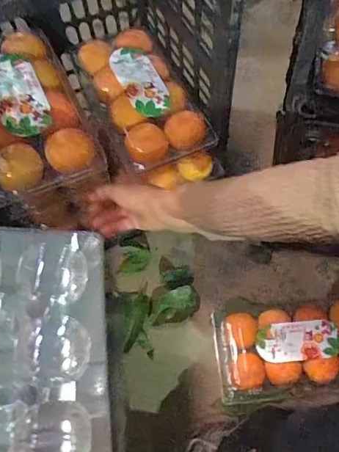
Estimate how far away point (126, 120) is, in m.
0.600
